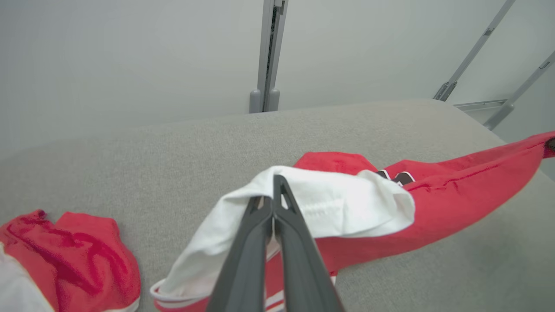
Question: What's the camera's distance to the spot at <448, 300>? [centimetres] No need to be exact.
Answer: 24 centimetres

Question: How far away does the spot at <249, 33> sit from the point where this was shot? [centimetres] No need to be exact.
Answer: 60 centimetres

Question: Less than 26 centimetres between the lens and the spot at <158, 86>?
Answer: Nope

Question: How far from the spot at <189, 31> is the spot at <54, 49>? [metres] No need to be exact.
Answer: 0.32 metres

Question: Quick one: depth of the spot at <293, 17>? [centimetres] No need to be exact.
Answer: 61 centimetres

